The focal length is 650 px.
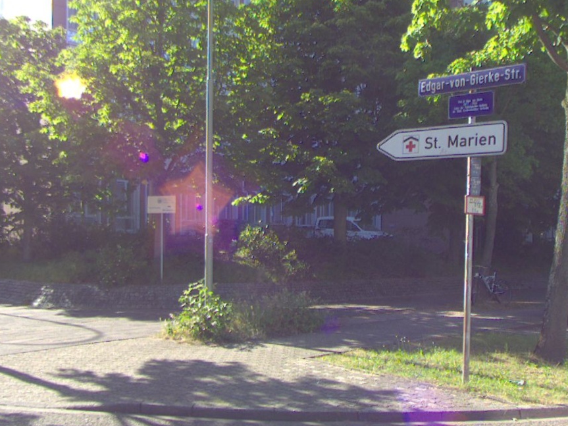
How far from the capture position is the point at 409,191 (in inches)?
786

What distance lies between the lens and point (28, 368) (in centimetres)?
811

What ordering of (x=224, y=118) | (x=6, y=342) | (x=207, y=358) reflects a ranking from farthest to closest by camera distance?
(x=224, y=118)
(x=6, y=342)
(x=207, y=358)

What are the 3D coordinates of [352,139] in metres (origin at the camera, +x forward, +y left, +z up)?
(18.09, -1.85, 1.91)

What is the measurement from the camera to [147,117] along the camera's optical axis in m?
16.8

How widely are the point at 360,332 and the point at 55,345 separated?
4.91 metres

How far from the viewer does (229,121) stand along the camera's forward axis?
17.3 metres

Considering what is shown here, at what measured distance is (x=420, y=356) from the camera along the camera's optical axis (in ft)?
27.7

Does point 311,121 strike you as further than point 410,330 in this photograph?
Yes

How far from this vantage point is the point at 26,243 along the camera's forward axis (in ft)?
66.9

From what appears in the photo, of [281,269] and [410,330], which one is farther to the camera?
[281,269]

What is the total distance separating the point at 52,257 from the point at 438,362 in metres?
15.6

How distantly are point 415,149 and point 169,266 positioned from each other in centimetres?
1023

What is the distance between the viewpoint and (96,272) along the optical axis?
16.0 meters

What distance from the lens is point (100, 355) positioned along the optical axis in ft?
28.9

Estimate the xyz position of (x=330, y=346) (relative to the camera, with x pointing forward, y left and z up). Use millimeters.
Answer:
(9445, -666, -1858)

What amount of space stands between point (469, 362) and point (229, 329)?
3.92m

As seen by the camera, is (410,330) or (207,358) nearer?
(207,358)

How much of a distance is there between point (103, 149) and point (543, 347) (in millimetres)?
9980

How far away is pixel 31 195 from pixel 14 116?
2.83m

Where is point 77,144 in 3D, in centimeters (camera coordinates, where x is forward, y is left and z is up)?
(1569, 498, 159)

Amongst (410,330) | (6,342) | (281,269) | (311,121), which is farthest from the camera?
(311,121)

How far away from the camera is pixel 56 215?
2436cm
